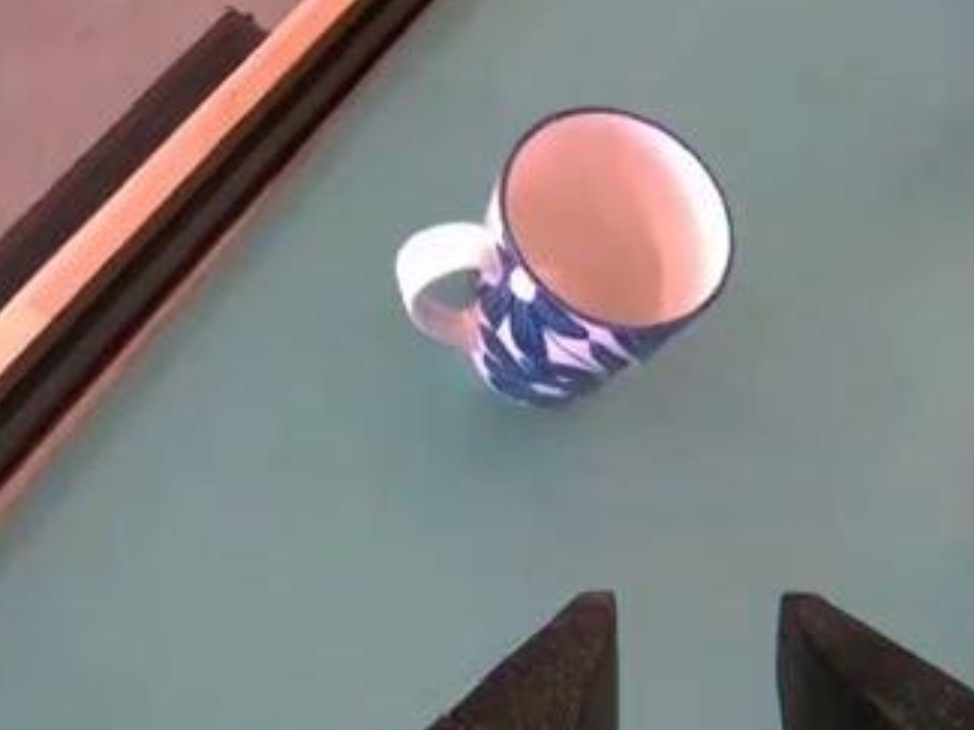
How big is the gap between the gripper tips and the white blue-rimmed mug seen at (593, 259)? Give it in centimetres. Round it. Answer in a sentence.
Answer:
The gap from the gripper tips to the white blue-rimmed mug seen at (593, 259) is around 23 cm.
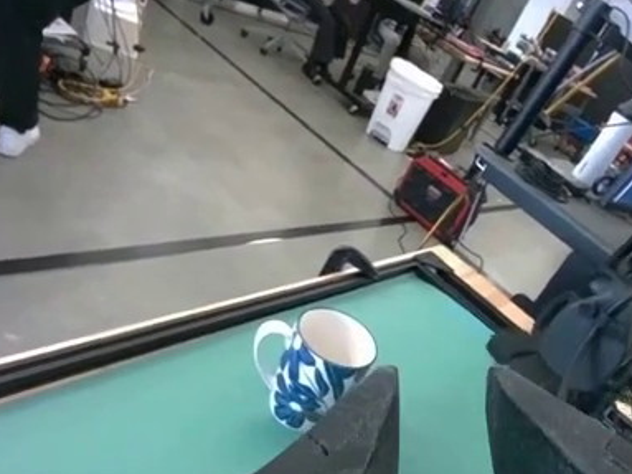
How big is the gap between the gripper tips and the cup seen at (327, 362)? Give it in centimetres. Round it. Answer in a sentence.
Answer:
The gap from the gripper tips to the cup seen at (327, 362) is around 38 cm.
